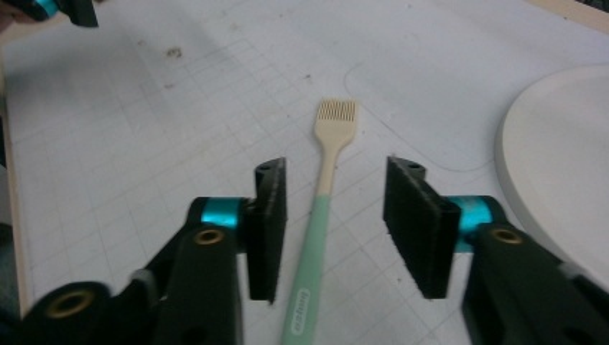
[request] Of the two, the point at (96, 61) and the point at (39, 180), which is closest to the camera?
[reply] The point at (39, 180)
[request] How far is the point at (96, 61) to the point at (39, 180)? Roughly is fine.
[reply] 0.16 m
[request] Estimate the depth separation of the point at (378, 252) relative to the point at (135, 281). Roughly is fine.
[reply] 0.13 m
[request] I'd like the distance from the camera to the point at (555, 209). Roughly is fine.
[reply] 0.19 m
